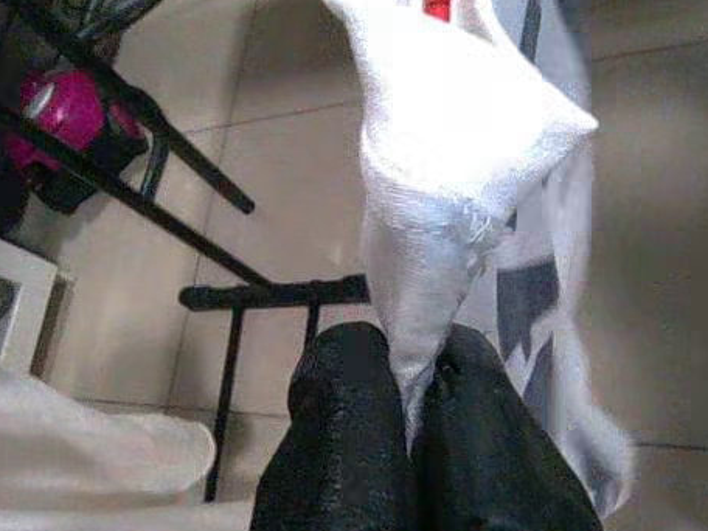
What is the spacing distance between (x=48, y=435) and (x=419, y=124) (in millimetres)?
512

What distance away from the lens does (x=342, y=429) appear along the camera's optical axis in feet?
0.207

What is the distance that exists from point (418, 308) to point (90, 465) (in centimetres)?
55.0

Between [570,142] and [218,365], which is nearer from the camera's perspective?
[570,142]

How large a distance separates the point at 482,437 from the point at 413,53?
4.0 centimetres

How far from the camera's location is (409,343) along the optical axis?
0.238 ft

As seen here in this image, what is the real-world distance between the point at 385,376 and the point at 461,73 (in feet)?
0.110

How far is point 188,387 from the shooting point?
40.05 inches

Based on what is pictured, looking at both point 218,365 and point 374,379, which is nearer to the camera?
point 374,379

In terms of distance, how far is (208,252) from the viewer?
83.7 cm

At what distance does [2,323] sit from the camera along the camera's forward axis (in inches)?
43.20

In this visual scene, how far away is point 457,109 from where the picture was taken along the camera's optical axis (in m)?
0.067

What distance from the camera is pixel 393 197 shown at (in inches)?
2.59

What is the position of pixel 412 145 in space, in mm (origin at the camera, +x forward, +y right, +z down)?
(66, 6, -12)

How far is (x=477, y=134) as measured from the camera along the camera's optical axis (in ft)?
0.219

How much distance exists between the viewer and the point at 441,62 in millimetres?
68

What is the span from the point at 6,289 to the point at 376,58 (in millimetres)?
1212

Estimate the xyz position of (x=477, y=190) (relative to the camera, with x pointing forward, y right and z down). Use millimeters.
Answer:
(66, 13, -8)

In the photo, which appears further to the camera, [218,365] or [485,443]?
[218,365]

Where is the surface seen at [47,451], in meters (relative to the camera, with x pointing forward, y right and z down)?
(0.494, -0.244, 0.148)

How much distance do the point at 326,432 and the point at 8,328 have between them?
1197mm
